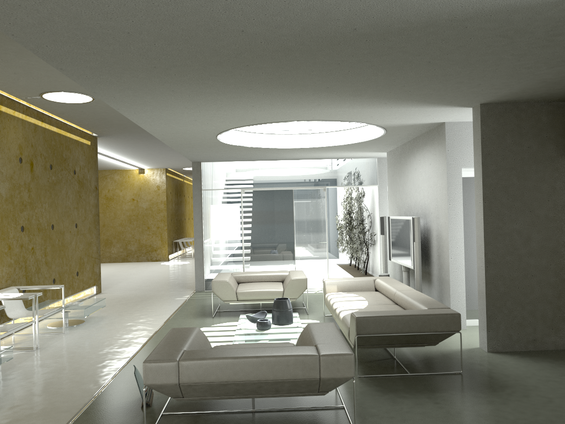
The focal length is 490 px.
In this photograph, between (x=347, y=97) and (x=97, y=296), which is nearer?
(x=347, y=97)

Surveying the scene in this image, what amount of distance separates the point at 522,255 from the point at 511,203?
0.58 m

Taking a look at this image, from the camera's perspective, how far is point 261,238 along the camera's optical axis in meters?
10.2

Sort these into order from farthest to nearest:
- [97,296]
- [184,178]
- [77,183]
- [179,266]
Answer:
[184,178], [179,266], [97,296], [77,183]

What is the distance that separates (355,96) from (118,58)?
233 centimetres

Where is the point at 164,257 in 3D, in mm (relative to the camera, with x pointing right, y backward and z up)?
(-4163, -17292, -1609)

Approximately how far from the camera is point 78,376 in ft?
16.0

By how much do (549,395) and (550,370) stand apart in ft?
2.29

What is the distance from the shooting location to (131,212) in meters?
17.3

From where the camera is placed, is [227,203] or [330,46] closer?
[330,46]

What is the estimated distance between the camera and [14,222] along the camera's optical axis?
22.7 feet

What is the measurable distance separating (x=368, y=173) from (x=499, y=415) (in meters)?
7.05

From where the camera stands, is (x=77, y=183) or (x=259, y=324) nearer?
(x=259, y=324)

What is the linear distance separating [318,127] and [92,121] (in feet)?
13.1

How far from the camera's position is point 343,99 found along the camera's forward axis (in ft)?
16.2

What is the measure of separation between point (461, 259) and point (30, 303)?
6216 millimetres

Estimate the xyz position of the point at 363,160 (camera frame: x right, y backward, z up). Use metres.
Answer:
(1.72, -10.34, 1.09)

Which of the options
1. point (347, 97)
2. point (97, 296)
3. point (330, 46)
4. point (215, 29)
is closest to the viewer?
point (215, 29)

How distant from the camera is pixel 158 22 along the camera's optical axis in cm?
286

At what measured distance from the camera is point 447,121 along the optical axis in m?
6.32

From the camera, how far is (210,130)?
6.48 m

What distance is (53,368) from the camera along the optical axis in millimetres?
5167

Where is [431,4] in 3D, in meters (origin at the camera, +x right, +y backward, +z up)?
(0.82, -2.71, 1.15)
